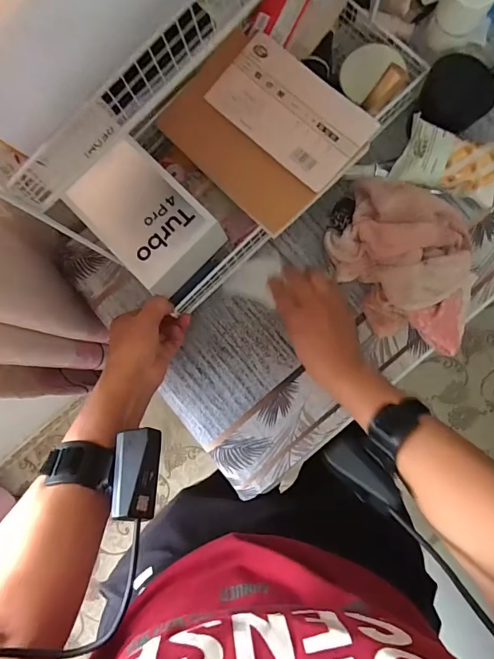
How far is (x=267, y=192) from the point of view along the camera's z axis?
1.442 feet

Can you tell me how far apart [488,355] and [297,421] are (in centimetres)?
96.0

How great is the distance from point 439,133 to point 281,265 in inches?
8.71

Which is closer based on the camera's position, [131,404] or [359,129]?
[131,404]

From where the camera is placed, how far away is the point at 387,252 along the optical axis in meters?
0.423

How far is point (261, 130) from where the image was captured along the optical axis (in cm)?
43.3

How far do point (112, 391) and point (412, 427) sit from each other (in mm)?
270

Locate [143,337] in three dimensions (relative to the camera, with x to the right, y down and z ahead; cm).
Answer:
(-10.2, 0.8, 39.9)

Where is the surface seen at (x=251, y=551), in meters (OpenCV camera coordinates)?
(0.004, 0.183, 0.334)

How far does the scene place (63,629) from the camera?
306 millimetres

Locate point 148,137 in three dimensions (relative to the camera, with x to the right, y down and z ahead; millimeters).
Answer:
(-120, -235, 497)

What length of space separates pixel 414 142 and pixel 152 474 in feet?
1.428

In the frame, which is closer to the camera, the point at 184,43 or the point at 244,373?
the point at 184,43

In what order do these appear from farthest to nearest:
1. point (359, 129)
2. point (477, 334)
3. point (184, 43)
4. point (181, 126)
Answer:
point (477, 334)
point (181, 126)
point (359, 129)
point (184, 43)

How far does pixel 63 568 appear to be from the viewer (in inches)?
12.13

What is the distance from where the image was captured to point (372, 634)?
216 mm

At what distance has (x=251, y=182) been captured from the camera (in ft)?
1.459

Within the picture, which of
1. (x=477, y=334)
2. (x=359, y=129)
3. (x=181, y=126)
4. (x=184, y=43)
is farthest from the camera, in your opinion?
(x=477, y=334)

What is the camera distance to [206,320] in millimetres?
501

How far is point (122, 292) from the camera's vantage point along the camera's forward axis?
1.669ft

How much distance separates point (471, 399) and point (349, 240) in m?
0.980

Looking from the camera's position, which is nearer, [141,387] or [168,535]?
[141,387]

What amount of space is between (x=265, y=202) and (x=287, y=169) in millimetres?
41
